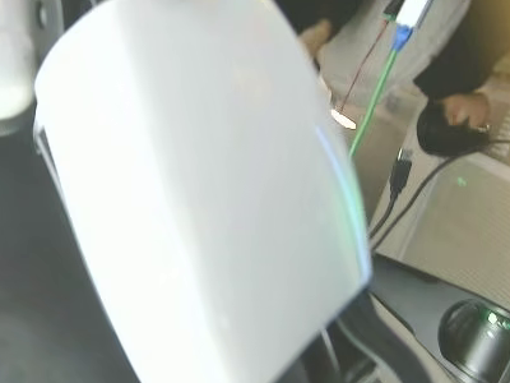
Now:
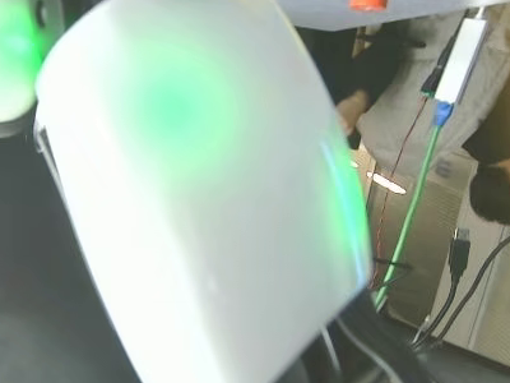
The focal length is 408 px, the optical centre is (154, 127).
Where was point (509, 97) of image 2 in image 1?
[463, 35]
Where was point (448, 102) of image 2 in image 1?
[408, 26]
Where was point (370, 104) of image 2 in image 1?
[332, 34]
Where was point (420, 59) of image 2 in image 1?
out of view
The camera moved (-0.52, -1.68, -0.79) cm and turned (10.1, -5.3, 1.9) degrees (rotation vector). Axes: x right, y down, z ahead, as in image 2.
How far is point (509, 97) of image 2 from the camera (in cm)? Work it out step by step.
Same point in image 1: (463, 35)
Lens distortion: too large to triangulate
Depth by eye ≈ 113.5 cm
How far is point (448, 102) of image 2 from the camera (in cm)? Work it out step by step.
Same point in image 1: (408, 26)
Lens distortion: too large to triangulate
Depth by eye ≈ 40.1 cm
